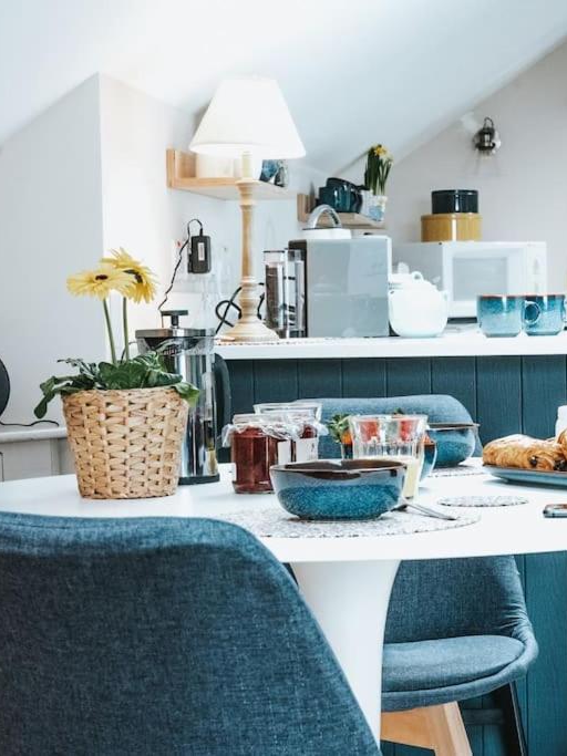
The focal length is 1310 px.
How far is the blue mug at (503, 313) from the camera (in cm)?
289.5
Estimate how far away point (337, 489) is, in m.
1.479
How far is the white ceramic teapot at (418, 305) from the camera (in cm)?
318.6
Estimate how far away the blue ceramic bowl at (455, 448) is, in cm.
197.0
